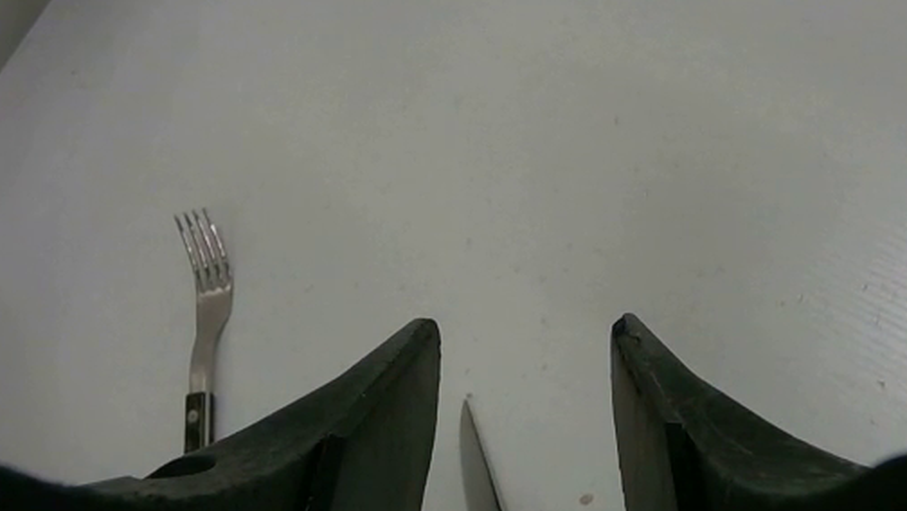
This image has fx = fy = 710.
How far in front of the tool tip does the silver fork sit along the gripper's pointing direction, ignoring sideways offset (cm)? Roughly is fine. Just the number.
18
Measure the sideways offset of the silver fork from the jaws. Use cm. Roughly is fine.
left: 19
